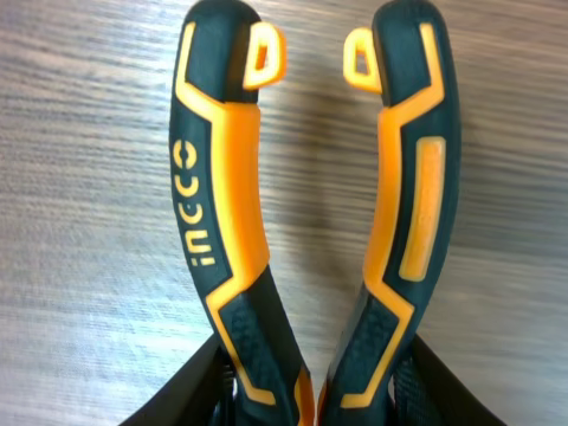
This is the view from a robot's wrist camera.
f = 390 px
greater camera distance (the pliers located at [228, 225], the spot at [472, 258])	spot at [472, 258]
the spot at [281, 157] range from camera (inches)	5.1
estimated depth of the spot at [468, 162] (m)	0.122
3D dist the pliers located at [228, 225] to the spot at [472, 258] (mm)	95
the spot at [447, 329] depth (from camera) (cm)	13.5
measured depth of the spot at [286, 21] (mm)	120
